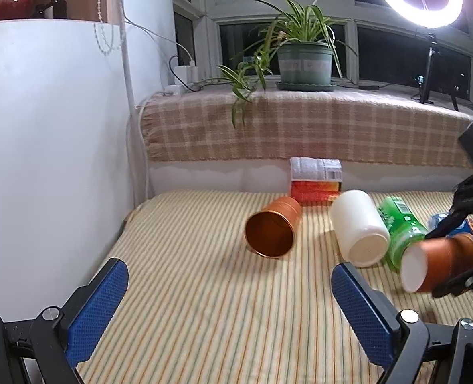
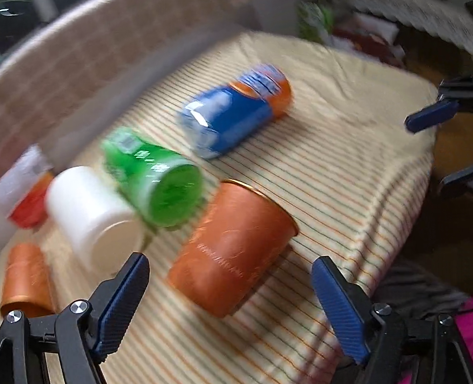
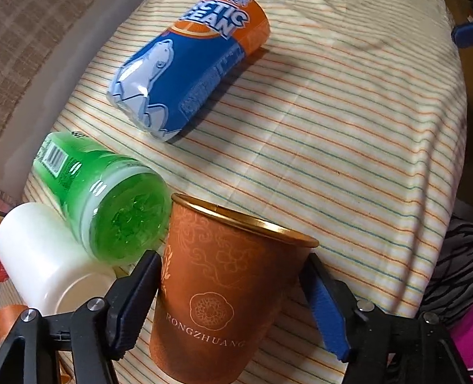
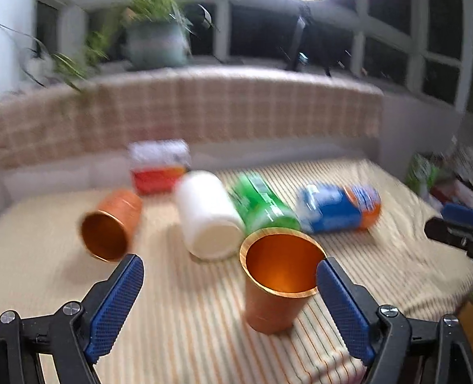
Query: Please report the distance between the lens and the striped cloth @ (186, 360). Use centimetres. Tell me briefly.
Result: Close to 18.0 centimeters.
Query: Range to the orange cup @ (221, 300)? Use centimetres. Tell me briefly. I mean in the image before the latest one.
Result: The orange cup @ (221, 300) sits about 8.3 centimeters away.
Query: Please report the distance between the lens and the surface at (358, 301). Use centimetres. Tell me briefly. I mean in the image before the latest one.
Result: The camera is 7.5 centimeters from the surface at (358, 301).
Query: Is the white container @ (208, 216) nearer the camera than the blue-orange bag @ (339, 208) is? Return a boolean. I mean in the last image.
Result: true
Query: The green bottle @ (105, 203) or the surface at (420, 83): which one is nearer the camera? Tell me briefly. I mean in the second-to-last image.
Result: That would be the green bottle @ (105, 203).
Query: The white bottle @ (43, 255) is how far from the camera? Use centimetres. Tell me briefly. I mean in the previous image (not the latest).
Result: I'd estimate 11.6 centimeters.
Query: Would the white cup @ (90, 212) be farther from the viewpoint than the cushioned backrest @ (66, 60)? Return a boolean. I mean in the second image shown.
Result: false
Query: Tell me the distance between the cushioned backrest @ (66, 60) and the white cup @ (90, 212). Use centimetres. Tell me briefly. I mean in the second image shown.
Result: About 25.4 centimeters, straight-line.
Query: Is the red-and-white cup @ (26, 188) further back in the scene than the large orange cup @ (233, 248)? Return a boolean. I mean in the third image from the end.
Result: true
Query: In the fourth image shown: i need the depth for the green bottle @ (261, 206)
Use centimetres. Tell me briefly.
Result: Estimated at 29.2 centimeters.
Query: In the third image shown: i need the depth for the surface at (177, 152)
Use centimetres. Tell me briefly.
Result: About 18.2 centimeters from the camera.
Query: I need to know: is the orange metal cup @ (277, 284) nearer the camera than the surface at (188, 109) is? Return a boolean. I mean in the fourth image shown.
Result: true
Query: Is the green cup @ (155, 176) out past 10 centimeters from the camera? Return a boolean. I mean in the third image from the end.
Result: true
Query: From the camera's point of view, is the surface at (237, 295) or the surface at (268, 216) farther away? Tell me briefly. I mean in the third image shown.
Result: The surface at (268, 216) is further.
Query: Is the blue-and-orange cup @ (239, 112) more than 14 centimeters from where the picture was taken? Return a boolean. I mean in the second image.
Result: true
